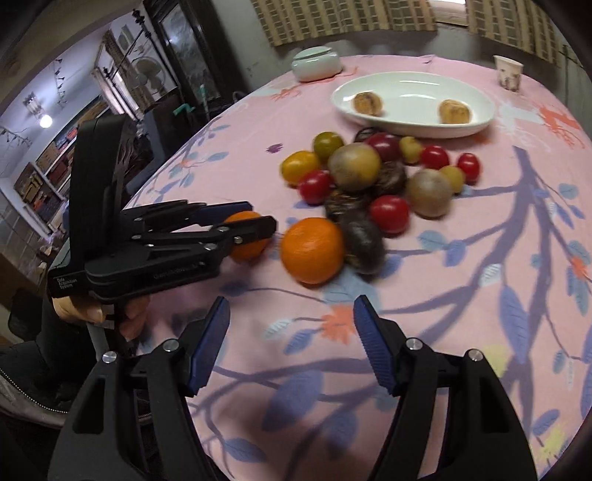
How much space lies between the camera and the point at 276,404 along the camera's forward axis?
0.382ft

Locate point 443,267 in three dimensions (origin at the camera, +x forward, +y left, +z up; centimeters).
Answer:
(13.6, -10.7, -1.8)

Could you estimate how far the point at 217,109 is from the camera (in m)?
1.410

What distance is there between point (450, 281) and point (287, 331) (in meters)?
0.120

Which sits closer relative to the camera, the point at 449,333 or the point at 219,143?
the point at 449,333

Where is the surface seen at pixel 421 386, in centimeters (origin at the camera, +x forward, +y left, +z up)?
(5.1, -4.0, -4.5)

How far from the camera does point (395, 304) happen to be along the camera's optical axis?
5.29 inches

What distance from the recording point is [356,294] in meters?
0.149

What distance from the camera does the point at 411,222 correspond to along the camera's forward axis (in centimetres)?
16.7

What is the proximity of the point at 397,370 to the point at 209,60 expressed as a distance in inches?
66.94

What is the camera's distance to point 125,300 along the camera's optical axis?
10.0 centimetres

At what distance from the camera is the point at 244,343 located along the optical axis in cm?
15.1

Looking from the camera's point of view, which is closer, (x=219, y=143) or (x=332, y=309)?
(x=332, y=309)

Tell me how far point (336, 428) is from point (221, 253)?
0.125m

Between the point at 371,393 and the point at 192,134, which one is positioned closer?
the point at 371,393

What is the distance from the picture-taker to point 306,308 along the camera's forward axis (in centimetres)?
15.4

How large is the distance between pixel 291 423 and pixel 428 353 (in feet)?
0.313

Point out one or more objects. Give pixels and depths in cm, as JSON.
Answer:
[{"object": "dark fruit", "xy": [361, 242], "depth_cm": 13.2}]
